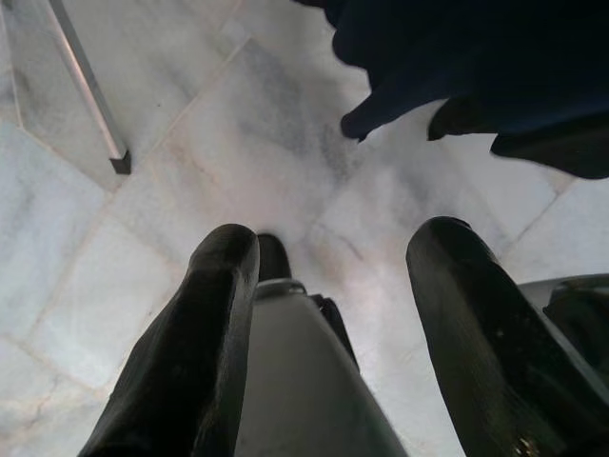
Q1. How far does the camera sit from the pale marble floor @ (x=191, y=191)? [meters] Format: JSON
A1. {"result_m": 0.592}

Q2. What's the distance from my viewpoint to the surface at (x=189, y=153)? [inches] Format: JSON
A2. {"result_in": 23.1}

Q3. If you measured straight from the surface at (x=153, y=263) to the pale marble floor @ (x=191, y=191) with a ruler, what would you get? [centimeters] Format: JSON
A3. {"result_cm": 12.7}

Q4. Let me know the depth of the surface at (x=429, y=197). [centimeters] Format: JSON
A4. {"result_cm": 62.3}

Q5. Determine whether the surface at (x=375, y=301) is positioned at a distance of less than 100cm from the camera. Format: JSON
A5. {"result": true}

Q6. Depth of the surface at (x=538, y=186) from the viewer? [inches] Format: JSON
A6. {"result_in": 25.0}

